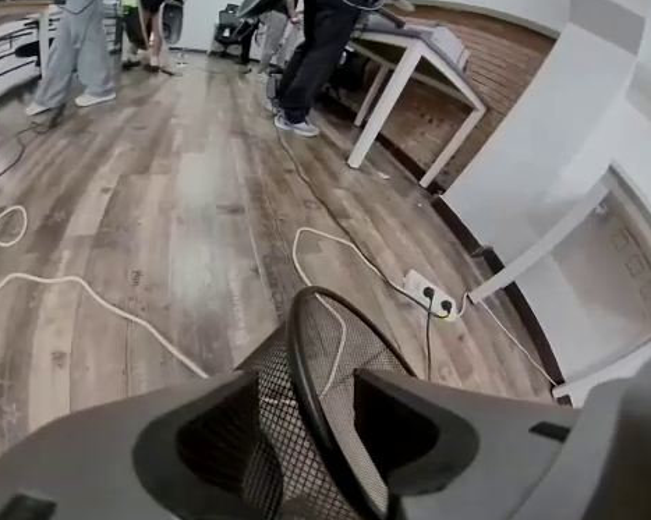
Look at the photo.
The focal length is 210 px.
the point at (200,237) observed depth: 18.6 inches.
more remote of the point at (414,343) and the point at (205,280): The point at (414,343).
camera-to-point at (181,253) distance: 16.7 inches.
range delta the point at (488,179) minus the point at (423,331): 16.6 inches.
range to the point at (445,308): 25.7 inches.
distance the point at (200,237) to the point at (445,308): 30.3 inches.
